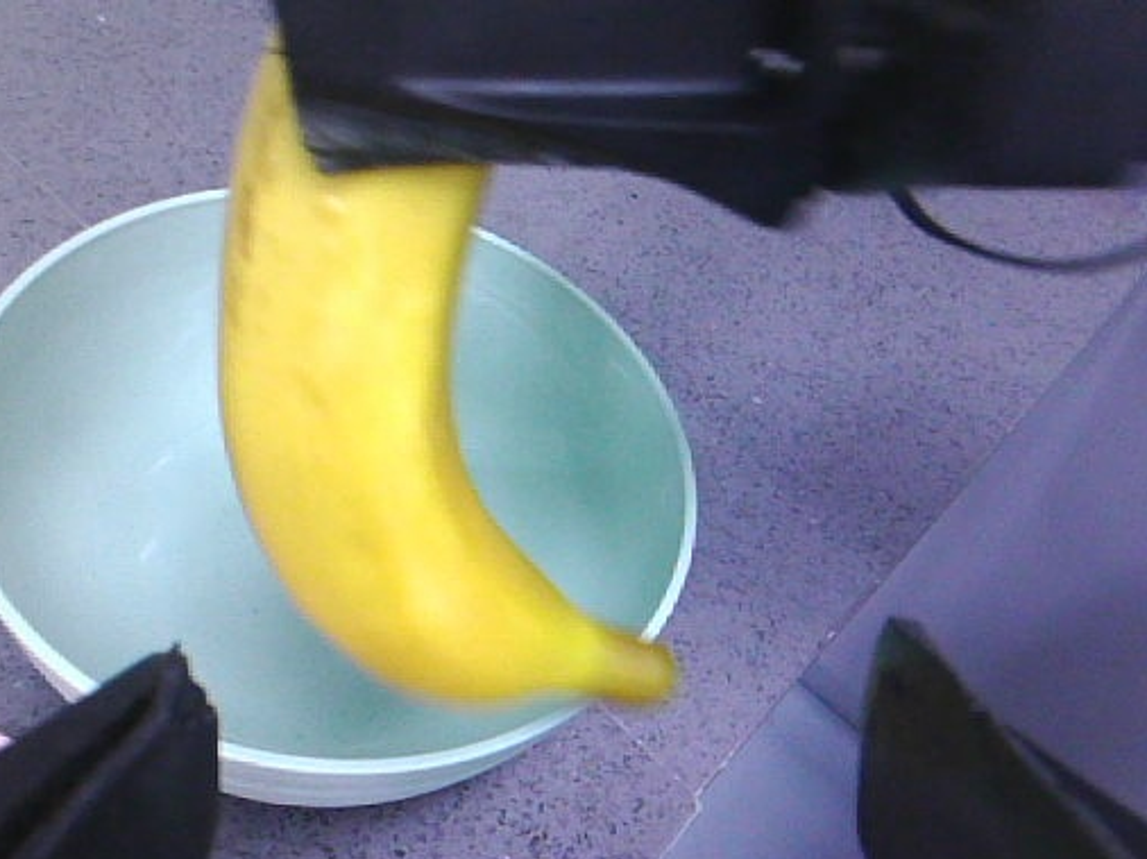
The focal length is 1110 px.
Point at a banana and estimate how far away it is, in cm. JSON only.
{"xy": [384, 545], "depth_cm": 20.0}
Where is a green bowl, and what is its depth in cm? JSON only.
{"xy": [98, 522], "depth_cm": 33.9}
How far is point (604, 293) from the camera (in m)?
0.52
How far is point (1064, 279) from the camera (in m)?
0.63
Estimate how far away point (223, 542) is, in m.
0.37
